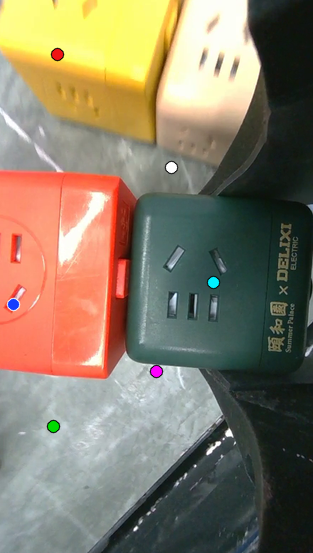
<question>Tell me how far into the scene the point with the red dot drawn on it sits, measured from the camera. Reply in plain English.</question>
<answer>I'd estimate 11.0 centimeters.</answer>
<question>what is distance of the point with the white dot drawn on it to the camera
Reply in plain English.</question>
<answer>It's about 17.7 centimeters away.</answer>
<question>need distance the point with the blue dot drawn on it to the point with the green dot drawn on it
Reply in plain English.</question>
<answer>approx 12.5 centimeters</answer>
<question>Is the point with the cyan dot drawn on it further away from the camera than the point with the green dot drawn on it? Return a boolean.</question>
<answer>False</answer>
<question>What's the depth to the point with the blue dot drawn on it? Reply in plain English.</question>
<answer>That's 8.9 centimeters.</answer>
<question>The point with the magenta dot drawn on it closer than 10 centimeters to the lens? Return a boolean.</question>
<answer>False</answer>
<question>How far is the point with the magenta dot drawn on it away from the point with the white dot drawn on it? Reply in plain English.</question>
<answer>The distance is about 12.0 centimeters.</answer>
